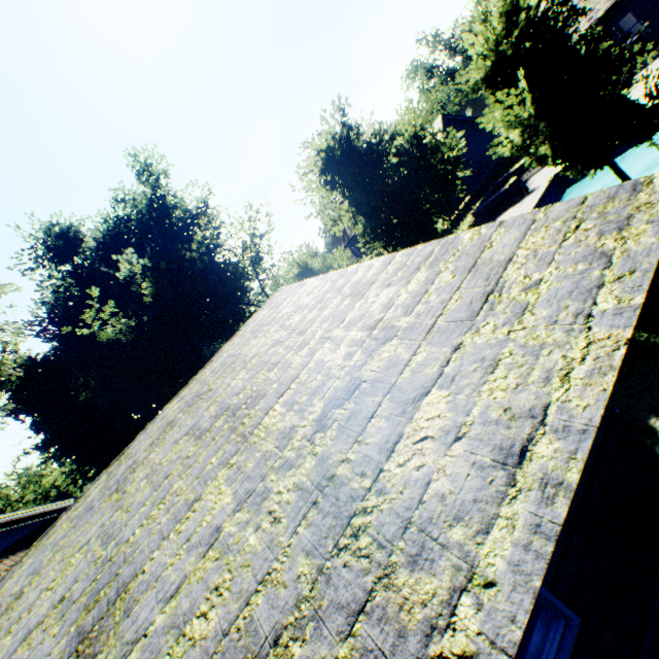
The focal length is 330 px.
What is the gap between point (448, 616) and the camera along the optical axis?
137 centimetres

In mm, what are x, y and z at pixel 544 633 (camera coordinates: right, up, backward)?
(2107, -2987, -3234)

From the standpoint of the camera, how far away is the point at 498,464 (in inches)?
66.6

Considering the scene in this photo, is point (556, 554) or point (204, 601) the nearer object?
point (204, 601)

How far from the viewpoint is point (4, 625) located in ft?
14.3

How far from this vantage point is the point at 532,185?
18.5m

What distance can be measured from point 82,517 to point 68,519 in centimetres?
83

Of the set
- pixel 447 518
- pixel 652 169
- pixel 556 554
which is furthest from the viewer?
pixel 652 169

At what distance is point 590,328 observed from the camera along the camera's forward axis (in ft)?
6.29

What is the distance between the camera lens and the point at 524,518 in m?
1.45

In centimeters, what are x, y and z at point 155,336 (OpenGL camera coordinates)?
(-1554, -60, -2952)

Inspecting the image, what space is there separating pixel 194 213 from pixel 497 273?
1805 inches

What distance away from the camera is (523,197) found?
60.2 ft

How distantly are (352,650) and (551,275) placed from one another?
2.60 metres

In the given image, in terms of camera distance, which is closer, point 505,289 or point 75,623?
point 505,289

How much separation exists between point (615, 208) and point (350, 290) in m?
3.18

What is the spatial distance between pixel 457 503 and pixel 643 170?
20092 millimetres

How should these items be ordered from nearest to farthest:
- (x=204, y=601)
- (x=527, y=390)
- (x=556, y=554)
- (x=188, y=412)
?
(x=527, y=390) → (x=204, y=601) → (x=556, y=554) → (x=188, y=412)

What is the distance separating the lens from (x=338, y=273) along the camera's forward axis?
626cm

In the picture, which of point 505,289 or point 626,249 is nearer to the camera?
point 626,249

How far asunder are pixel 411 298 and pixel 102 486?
658cm

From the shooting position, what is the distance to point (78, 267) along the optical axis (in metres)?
40.1

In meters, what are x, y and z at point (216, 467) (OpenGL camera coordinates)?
(-1.26, -1.55, -3.70)
